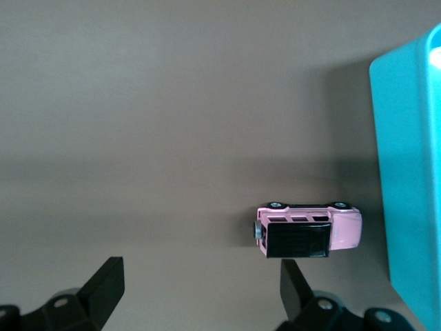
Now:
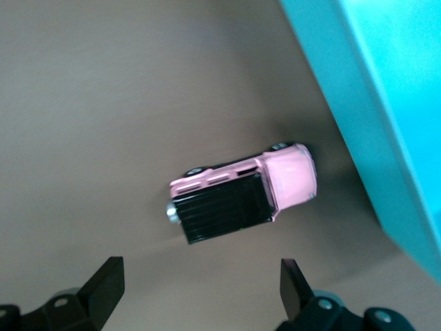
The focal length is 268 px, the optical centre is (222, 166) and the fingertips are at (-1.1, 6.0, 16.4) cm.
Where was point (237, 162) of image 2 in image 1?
[308, 208]
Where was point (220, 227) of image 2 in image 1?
[292, 252]
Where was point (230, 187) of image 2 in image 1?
[309, 227]
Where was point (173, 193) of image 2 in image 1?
[263, 218]
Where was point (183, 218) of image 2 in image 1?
[270, 239]
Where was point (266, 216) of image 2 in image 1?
[324, 253]
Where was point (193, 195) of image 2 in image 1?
[281, 225]
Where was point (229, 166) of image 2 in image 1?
[303, 209]
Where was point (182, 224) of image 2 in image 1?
[266, 243]
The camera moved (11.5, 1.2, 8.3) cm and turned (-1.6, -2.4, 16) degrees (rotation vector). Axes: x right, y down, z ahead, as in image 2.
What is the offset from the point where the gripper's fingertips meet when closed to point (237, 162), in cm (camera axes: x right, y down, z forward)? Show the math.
Same point in image 1: (308, 208)
Lens distortion: small
Corrected for the turn = (308, 208) rotated by (1.6, 2.4, -16) degrees = (328, 174)
Disparity in x = 328 − 237 = 91 px
Pixels from centre = 328 − 222 = 106 px
Depth = (focal length × move right − pixels from centre × move ahead) / disparity = (268 × 11.5 − 106 × 8.3) / 91 = (3082 − 879.8) / 91 = 2202.2 / 91 = 24.2 cm
Right of the camera = (x − centre x) × depth / focal length = (237 − 222) × 24.2 / 268 = 1.4 cm
Down from the camera = (y − centre y) × depth / focal length = (162 − 166) × 24.2 / 268 = -0.4 cm
Offset = (right, down, depth) − fingertips = (1.4, -0.4, 24.2) − (-1.1, 6.0, 16.4) = (2.5, -6.4, 7.8) cm
Between the fingers? no
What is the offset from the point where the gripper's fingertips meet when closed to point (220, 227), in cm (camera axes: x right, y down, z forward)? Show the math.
Same point in image 1: (292, 252)
Lens distortion: small
Corrected for the turn = (292, 252) rotated by (1.6, 2.4, -16) degrees = (324, 221)
Disparity in x = 324 − 220 = 104 px
Pixels from centre = 324 − 222 = 102 px
Depth = (focal length × move right − pixels from centre × move ahead) / disparity = (268 × 11.5 − 102 × 8.3) / 104 = (3082 − 846.6) / 104 = 2235.4 / 104 = 21.5 cm
Right of the camera = (x − centre x) × depth / focal length = (220 − 222) × 21.5 / 268 = -0.2 cm
Down from the camera = (y − centre y) × depth / focal length = (227 − 166) × 21.5 / 268 = 4.9 cm
Offset = (right, down, depth) − fingertips = (-0.2, 4.9, 21.5) − (-1.1, 6.0, 16.4) = (0.9, -1.1, 5.1) cm
Between the fingers? no
